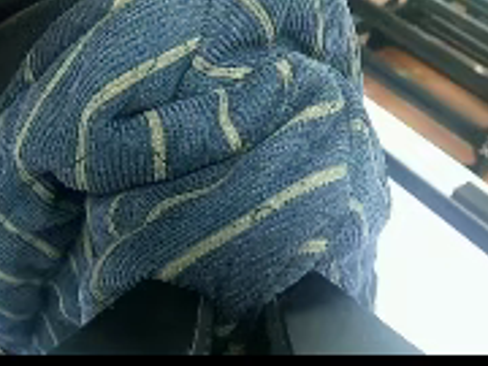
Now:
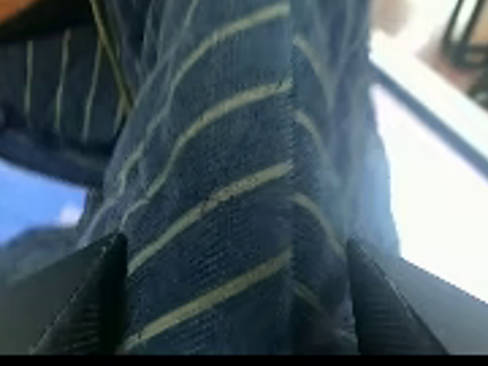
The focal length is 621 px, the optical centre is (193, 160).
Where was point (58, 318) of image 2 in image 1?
on the gripper
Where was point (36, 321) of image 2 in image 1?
on the gripper
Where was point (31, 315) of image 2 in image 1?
on the gripper
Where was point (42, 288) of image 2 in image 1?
on the gripper
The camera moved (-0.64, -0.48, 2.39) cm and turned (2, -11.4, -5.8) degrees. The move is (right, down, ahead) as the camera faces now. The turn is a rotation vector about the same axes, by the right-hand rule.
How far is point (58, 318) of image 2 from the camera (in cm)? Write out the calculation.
Same point in image 1: it moves with the camera, so can't triangulate
Estimated depth ≈ 11.8 cm
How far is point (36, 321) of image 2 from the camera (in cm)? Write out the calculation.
Same point in image 1: it moves with the camera, so can't triangulate
Estimated depth ≈ 11.4 cm
